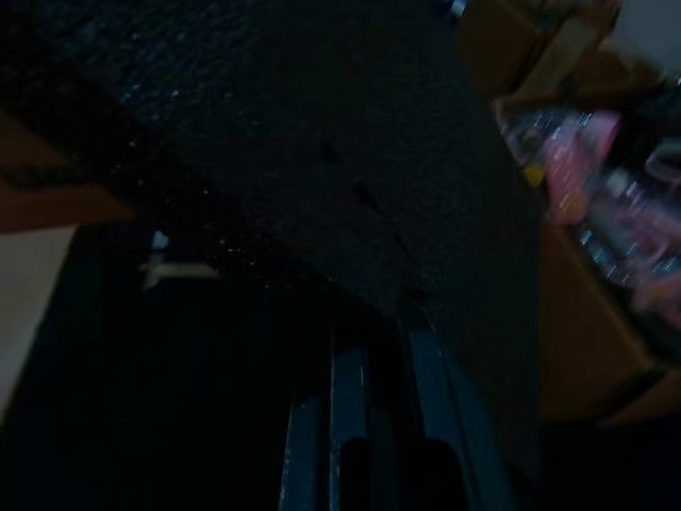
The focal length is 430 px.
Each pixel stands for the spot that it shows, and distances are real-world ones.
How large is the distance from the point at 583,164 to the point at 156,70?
2.082 feet

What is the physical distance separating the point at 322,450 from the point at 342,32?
4.13 inches

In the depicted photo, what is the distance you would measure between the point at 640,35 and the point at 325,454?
47.26 inches

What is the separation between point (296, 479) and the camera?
2.59 inches

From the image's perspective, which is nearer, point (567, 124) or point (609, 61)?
point (567, 124)

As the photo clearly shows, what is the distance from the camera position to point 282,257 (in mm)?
76

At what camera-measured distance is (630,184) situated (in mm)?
623

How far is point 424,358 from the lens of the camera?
0.077 meters

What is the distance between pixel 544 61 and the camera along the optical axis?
3.066ft

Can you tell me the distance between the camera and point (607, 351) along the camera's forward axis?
1.717 feet

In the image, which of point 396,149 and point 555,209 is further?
point 555,209

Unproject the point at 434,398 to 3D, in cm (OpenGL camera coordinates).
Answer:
(1.6, -2.5, -7.1)

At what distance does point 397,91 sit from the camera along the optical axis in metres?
0.142

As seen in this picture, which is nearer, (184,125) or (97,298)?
(184,125)

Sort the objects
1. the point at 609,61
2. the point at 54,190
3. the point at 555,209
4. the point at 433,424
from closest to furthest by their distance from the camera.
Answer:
1. the point at 433,424
2. the point at 54,190
3. the point at 555,209
4. the point at 609,61

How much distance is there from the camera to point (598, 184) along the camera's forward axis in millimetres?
602

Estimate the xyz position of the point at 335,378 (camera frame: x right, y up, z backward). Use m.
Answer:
(-0.001, -0.022, -0.075)

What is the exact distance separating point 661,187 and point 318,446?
2.363 ft

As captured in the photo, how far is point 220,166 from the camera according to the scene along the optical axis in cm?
7.4

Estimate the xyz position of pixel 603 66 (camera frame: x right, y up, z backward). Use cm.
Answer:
(53.3, 36.9, -86.9)

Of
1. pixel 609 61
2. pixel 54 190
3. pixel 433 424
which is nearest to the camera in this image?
pixel 433 424

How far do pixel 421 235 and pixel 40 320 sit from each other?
0.951 m

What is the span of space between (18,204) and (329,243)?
0.496m
